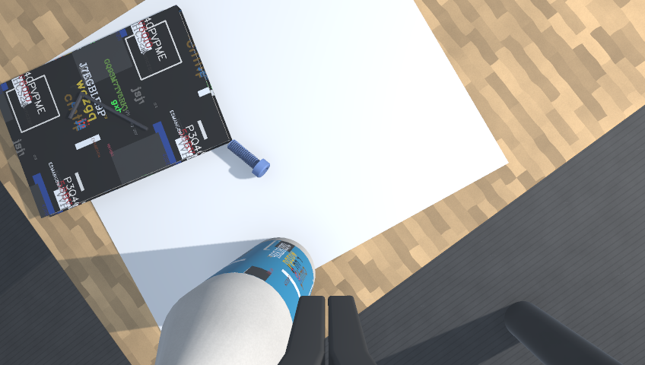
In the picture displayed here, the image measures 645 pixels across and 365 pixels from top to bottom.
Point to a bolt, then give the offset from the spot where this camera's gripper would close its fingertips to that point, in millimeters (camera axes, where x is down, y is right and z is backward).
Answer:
(249, 158), offset (-59, -62, -191)

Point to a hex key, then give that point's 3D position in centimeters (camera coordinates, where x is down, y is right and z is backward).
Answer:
(105,106), at (-6.5, -18.6, -30.8)

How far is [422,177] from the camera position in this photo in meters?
0.300

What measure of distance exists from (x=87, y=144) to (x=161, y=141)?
0.067 metres

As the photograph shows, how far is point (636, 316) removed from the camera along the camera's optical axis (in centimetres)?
85.9

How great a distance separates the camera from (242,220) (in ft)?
1.023

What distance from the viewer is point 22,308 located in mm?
980

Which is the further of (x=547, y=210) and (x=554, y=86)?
(x=547, y=210)

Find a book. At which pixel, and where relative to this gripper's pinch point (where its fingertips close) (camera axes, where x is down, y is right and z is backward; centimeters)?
(99, 140), offset (-7.5, -19.4, -20.3)

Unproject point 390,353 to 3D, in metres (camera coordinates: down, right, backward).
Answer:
(0.432, 0.171, -0.904)

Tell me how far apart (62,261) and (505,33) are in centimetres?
43.3

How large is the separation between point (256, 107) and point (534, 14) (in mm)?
242

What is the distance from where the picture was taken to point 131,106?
30.9 centimetres

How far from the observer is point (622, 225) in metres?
0.861

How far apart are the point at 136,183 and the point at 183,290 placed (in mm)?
103

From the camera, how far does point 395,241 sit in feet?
0.993

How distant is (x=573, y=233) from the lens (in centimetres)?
86.9

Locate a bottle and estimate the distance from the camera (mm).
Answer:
(240, 309), 159 mm

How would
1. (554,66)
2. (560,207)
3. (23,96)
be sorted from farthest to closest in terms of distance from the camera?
(560,207), (23,96), (554,66)

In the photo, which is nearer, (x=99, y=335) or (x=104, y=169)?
(x=104, y=169)

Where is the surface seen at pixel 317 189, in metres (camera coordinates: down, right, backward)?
(0.006, -0.004, -0.307)
